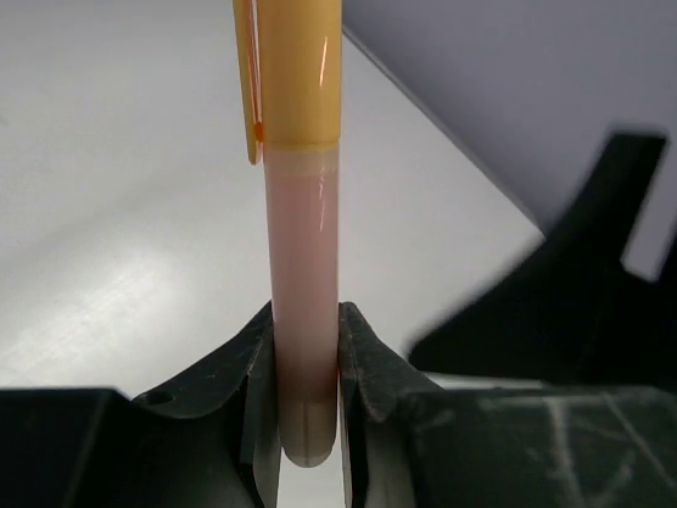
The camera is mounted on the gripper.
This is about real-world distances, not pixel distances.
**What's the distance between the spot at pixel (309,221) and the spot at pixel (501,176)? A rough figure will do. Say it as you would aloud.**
Sixty-eight centimetres

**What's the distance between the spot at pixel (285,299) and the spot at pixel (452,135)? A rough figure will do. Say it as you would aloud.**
Sixty-five centimetres

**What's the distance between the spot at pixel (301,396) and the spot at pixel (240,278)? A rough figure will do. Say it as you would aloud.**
Twenty-nine centimetres

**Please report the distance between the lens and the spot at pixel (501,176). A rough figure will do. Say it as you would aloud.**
Seventy-one centimetres

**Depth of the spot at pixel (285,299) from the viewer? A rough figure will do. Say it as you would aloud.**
Ten centimetres

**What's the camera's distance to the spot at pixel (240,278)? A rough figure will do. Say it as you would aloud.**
Thirty-nine centimetres

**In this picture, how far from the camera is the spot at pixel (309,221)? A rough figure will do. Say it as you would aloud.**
Nine centimetres

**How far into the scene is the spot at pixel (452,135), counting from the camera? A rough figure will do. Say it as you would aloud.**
Seventy centimetres

